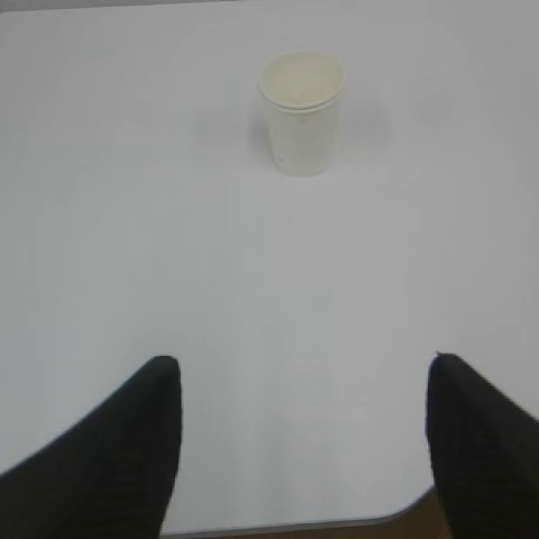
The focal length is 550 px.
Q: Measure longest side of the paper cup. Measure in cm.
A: 9.9
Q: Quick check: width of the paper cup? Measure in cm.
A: 5.3
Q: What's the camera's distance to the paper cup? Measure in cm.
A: 45.2
